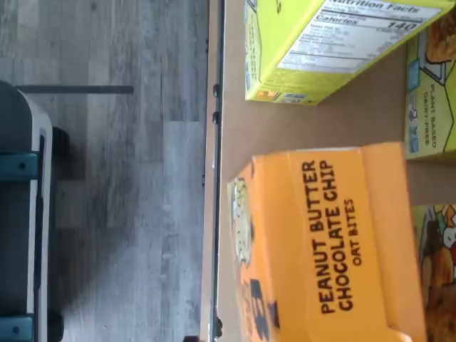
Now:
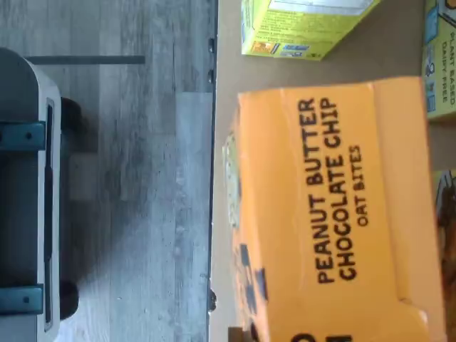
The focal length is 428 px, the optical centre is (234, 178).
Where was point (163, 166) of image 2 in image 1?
[150, 193]
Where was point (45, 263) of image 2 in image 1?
[35, 292]
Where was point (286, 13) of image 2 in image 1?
[291, 71]
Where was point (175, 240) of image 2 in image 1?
[162, 267]
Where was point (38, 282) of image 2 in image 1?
[28, 311]
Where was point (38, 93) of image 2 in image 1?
[31, 124]
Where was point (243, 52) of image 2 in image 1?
[246, 98]
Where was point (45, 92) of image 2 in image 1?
[38, 123]
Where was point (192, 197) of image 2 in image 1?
[178, 223]
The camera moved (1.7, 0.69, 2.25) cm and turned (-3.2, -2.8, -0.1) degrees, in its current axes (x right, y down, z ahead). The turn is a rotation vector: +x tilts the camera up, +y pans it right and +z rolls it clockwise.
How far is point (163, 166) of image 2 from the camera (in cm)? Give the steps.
Match in image 1: (150, 193)
Lens distortion: small
With the camera's turn undone = (150, 193) rotated by (3.2, 2.8, 0.1) degrees = (172, 169)
Shift in x = 172 − 163 = 9 px, too small to triangulate
Depth by eye ≈ 97.8 cm
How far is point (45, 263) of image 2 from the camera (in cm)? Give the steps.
Match in image 1: (35, 292)
Lens distortion: small
With the camera's turn undone = (35, 292) rotated by (3.2, 2.8, 0.1) degrees = (62, 264)
Shift in x = 62 − 45 = 17 px
Pixels from centre = 62 − 234 = -172 px
Depth = (focal length × move right − pixels from centre × move ahead) / shift = (428 × 1.7 − (-172) × 2.25) / 17 = (727.6 − (-387)) / 17 = 1114.6 / 17 = 65.6 cm
